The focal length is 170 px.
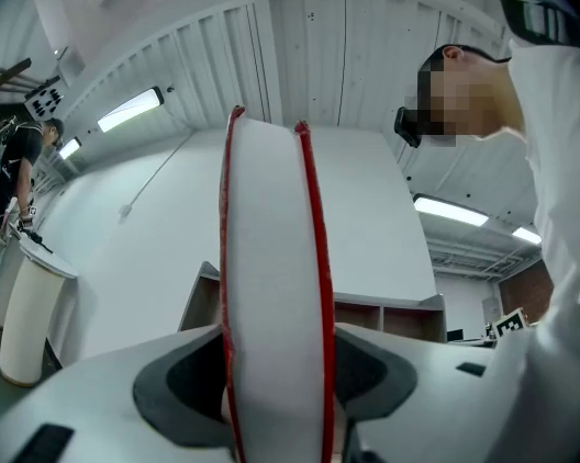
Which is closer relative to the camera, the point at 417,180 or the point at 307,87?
the point at 307,87

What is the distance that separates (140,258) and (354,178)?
55.63 inches

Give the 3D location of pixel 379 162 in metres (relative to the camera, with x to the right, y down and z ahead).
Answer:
(0.656, -0.504, 1.104)

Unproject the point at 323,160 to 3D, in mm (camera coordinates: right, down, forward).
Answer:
(240, -502, 1126)

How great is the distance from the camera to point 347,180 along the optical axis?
1.00 meters

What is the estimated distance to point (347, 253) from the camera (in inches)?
28.69

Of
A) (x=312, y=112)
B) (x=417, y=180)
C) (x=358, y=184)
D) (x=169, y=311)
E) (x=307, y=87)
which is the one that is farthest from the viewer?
(x=417, y=180)

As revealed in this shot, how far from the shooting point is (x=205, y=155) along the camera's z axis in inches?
51.59

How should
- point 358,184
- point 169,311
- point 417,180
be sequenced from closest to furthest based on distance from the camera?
point 169,311, point 358,184, point 417,180

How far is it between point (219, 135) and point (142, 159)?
41.28 inches

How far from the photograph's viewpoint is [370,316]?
1.703ft

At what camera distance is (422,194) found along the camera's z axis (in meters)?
1.41

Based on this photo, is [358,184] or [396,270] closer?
[396,270]

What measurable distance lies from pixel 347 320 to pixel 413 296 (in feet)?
1.05

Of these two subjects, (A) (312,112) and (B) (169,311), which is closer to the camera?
(B) (169,311)

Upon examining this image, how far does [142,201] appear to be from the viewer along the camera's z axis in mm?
1049

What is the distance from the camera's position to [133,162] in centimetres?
149.6

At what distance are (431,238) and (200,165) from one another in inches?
131.62

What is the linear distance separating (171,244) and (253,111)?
59.08 inches

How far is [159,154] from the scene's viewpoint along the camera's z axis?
4.863 feet

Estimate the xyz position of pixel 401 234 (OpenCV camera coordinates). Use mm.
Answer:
(569, 9, 768)

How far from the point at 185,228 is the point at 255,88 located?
4.710 ft

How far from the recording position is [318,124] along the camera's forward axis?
1.48 metres
